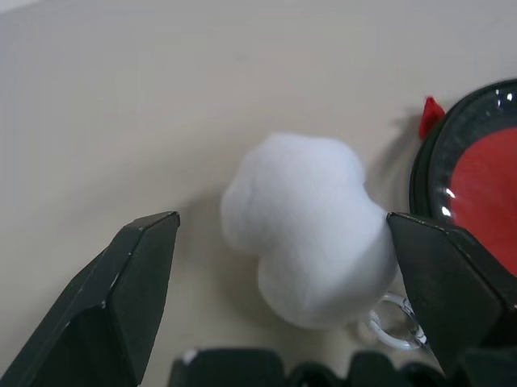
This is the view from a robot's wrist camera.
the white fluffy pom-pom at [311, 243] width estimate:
4.3 centimetres.
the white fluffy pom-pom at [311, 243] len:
6.4 centimetres.
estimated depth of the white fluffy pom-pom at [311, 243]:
9.1 centimetres.
